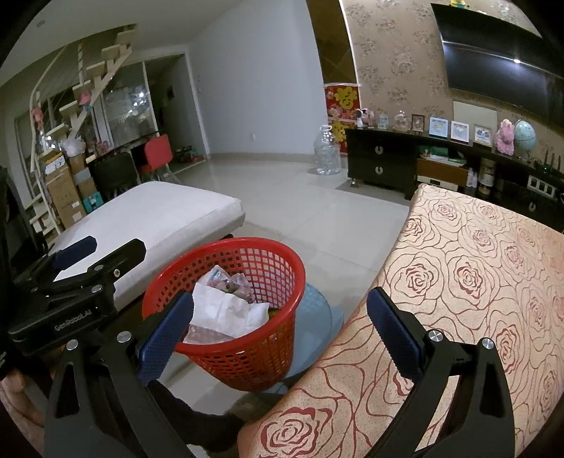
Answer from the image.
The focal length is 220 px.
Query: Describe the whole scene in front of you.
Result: Black gripper parts frame the bottom of the view, with a red basket holding white and clear plastic items between them. A rose-patterned cover lies on the right and a plain white surface is on the left. Further back are a dark cabinet with framed pictures and a globe, a wall-mounted screen, and a staircase with cardboard boxes beside it.
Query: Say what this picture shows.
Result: It shows a room seen past black gripper jaws, with a red plastic basket near a large surface covered in a rose pattern.
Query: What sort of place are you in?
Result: You are indoors in a home living space with a pale tiled floor.
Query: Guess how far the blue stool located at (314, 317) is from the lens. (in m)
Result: 0.38
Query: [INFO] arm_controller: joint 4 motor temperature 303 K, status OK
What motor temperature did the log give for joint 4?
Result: 303 K
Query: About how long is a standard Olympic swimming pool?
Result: 50 metres
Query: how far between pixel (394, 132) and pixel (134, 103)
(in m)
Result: 3.46
